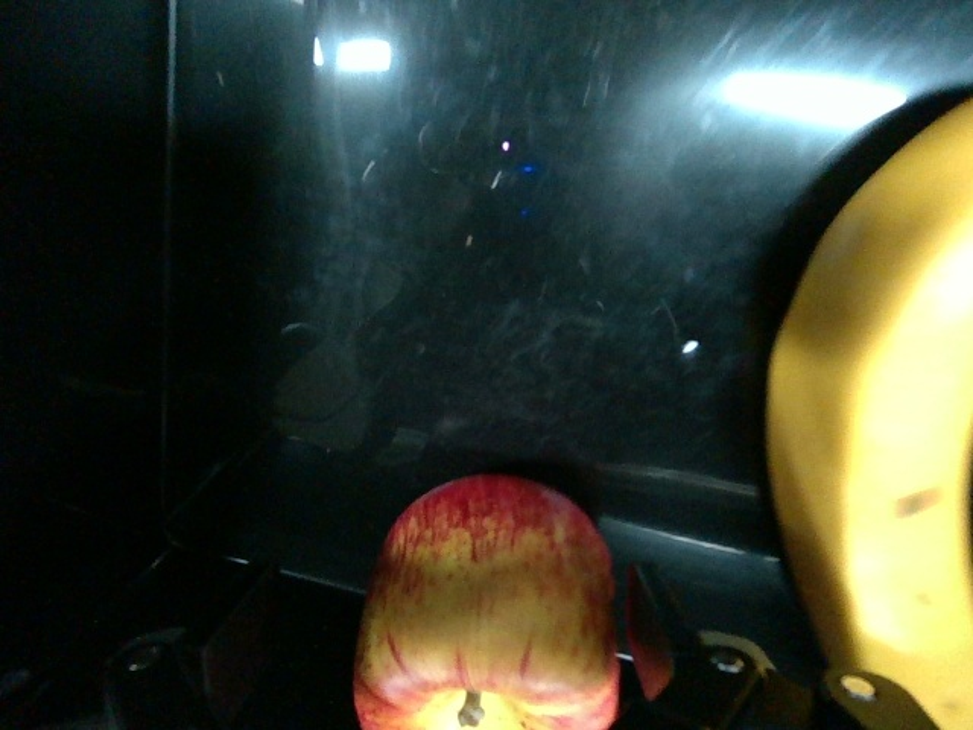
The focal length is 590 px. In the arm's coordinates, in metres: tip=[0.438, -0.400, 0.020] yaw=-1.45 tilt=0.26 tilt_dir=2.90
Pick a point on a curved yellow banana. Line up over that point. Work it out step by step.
Curved yellow banana: at (870, 399)
Spot straight below the gripper: (454, 594)
Gap right in the picture ≈ 0.091 m
Gap up in the picture ≈ 0.067 m
Picture right, in the arm's axes = (cos(yaw), sin(yaw)) = (cos(-1.45), sin(-1.45)) = (0.121, -0.993)
Picture up, in the arm's axes = (-sin(yaw), cos(yaw)) = (0.993, 0.121)
Move = gap right × picture right + gap up × picture up = 0.091 × (0.121, -0.993) + 0.067 × (0.993, 0.121) = (0.078, -0.082) m
New position = tip + move = (0.438, -0.400) + (0.078, -0.082) = (0.516, -0.482) m
Distance to move = √(0.078² + (-0.082)²) = 0.113 m
Lined up before moving (within 0.02 m)? 0.113 ≥ 0.02, so no
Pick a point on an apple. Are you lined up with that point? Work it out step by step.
Apple: at (488, 631)
Spot straight below the gripper: (454, 594)
Gap right in the picture ≈ 0.013 m
Gap up in the picture ≈ 0.019 m, after correcting for the viewing angle (in raw pixels, the point is below the landing spot)
Picture right, in the arm's axes = (cos(yaw), sin(yaw)) = (cos(-1.45), sin(-1.45)) = (0.121, -0.993)
Picture up, in the arm's axes = (-sin(yaw), cos(yaw)) = (0.993, 0.121)
Move = gap right × picture right + gap up × picture up = 0.013 × (0.121, -0.993) + 0.019 × (0.993, 0.121) = (0.020, -0.011) m
New position = tip + move = (0.438, -0.400) + (0.020, -0.011) = (0.458, -0.411) m
Distance to move = √(0.020² + (-0.011)²) = 0.023 m
Lined up (within 0.02 m)? 0.023 ≥ 0.02, so no
